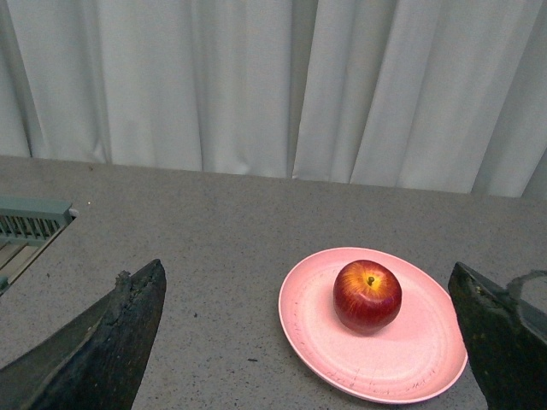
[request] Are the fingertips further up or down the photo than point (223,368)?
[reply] up
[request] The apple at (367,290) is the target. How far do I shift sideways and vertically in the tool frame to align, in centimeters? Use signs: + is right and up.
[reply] [+9.6, -20.2]
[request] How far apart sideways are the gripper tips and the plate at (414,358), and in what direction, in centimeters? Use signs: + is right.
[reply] +15.3
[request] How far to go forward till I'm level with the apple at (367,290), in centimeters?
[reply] 20.6
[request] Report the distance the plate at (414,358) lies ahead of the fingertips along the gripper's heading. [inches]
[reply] 6.8
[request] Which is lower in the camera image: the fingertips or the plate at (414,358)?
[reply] the plate at (414,358)
